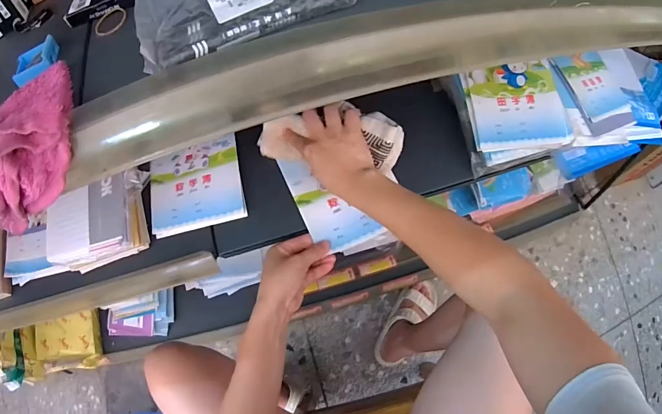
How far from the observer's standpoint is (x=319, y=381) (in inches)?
39.65

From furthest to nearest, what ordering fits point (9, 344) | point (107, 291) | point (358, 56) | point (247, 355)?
point (9, 344) → point (107, 291) → point (247, 355) → point (358, 56)

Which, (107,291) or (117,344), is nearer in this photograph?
(107,291)

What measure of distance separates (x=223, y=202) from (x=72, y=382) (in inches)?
38.59

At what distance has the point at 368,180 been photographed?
0.466m

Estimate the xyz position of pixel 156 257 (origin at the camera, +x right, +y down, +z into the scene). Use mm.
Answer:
(-246, 71, 515)

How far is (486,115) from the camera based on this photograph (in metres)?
0.538

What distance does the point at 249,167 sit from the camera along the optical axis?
1.858 ft

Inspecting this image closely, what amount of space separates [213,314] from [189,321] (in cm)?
6.6

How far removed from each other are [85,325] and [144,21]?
0.903 metres

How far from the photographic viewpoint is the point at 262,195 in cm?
55.1

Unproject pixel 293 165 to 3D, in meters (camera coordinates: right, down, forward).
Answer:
(-0.054, -0.060, 0.563)

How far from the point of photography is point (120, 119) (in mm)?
222

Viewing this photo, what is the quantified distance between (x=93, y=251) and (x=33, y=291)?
189mm

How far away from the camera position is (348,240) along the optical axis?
1.729ft

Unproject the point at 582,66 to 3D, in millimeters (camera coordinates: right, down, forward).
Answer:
(452, -250, 564)

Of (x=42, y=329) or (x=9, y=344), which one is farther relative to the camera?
(x=42, y=329)

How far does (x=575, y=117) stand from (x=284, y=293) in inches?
20.42

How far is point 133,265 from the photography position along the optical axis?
51.1 cm

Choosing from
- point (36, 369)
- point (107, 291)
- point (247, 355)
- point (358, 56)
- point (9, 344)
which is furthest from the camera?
point (36, 369)

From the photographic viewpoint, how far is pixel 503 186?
3.148ft

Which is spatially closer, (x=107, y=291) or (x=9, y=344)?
(x=107, y=291)

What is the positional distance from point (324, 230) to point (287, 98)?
0.307m
